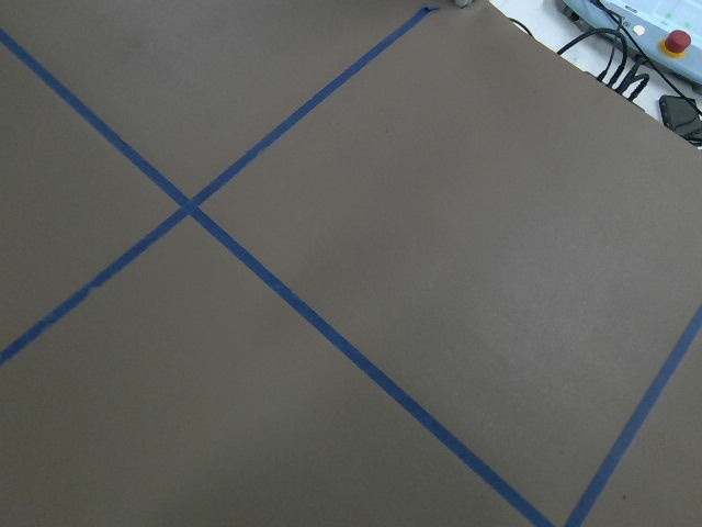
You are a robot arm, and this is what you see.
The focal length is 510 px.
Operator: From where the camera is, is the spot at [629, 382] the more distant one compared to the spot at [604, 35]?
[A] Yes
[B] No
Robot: B
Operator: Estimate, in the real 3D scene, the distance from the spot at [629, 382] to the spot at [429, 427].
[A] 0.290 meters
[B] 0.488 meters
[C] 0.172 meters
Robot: C
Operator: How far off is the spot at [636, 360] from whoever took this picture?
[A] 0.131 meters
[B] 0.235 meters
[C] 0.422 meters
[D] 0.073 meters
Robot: C
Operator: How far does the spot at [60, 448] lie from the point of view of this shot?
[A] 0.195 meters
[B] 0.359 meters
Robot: B
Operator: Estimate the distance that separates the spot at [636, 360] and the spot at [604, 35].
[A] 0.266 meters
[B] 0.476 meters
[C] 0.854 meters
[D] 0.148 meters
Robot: B
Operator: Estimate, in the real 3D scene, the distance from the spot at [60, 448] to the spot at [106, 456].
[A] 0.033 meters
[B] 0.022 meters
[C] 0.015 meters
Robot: A
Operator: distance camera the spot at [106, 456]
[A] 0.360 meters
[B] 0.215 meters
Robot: A
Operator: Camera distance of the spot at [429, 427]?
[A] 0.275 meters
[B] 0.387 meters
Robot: B
